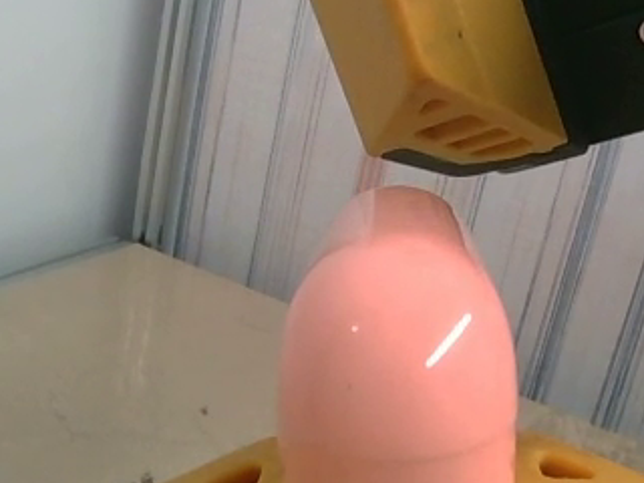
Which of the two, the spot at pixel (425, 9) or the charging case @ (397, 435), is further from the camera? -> spot at pixel (425, 9)
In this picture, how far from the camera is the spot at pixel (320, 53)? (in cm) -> 82.1
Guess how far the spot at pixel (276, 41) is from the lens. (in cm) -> 84.4
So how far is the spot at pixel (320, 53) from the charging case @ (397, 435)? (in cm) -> 78.9
